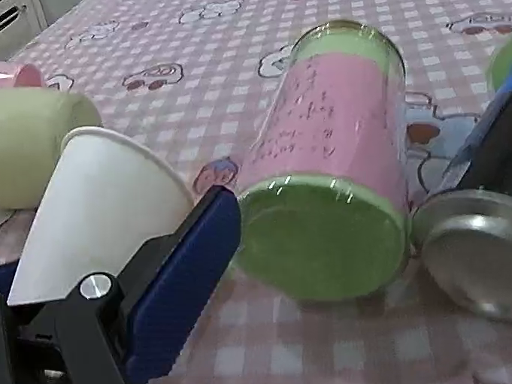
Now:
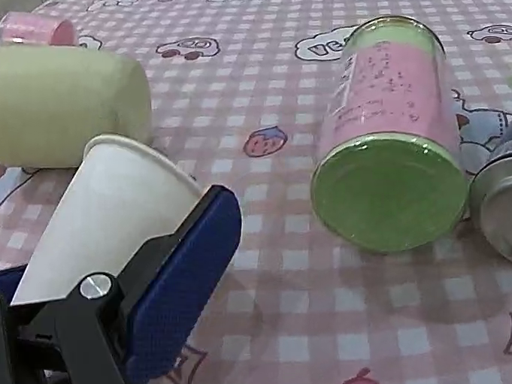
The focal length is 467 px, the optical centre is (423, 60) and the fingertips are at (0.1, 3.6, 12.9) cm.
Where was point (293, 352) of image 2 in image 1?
out of view
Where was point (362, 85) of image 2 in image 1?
[282, 112]
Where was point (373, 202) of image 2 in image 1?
[300, 250]
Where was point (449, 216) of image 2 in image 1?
[391, 262]
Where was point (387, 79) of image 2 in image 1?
[307, 103]
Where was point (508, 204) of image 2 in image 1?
[452, 250]
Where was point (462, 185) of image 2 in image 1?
[395, 227]
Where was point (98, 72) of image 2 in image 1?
[47, 114]
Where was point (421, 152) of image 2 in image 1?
[339, 194]
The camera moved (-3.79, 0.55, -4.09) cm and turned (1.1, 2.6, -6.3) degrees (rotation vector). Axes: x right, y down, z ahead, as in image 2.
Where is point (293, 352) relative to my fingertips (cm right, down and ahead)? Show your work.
Match in image 1: out of view, so can't triangulate
Depth ≈ 15.1 cm
Right of the camera ≈ -5.1 cm
Down from the camera ≈ 11.4 cm
From the fingertips = (right, down, depth) − fingertips = (-5.1, 11.4, 15.1) − (0.1, 3.6, 12.9) = (-5.2, 7.8, 2.2) cm
If I closed now, would that point be between the fingertips? no
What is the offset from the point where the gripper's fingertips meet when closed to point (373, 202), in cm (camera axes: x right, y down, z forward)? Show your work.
Match in image 1: (300, 250)
Lens distortion: too large to triangulate
Depth ≈ 18.7 cm
Right of the camera ≈ -2.1 cm
Down from the camera ≈ 5.9 cm
From the fingertips = (right, down, depth) − fingertips = (-2.1, 5.9, 18.7) − (0.1, 3.6, 12.9) = (-2.2, 2.3, 5.8) cm
If I closed now, would that point be between the fingertips? no
